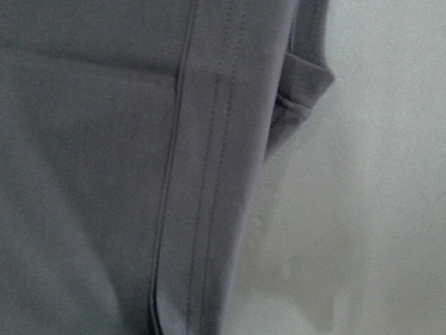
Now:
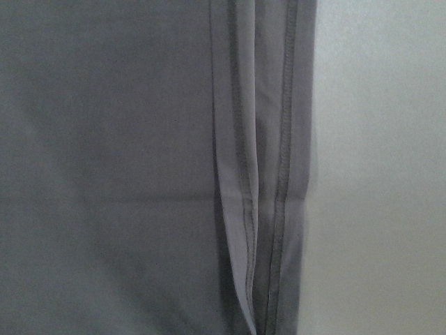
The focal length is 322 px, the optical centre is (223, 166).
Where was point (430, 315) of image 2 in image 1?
out of view
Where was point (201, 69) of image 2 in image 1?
out of view
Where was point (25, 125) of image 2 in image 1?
out of view
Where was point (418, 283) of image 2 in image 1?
out of view
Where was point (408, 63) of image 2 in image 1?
out of view
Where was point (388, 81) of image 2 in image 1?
out of view
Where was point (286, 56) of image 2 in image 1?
out of view
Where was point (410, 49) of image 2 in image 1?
out of view
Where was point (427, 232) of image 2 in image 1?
out of view
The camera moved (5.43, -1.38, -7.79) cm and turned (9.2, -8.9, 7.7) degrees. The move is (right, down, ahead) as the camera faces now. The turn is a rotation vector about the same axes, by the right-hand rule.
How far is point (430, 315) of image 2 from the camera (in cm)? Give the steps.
In image 1: out of view, so can't triangulate
Depth ≈ 20.8 cm
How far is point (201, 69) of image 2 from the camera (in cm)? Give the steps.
In image 1: out of view, so can't triangulate
Depth ≈ 22.4 cm
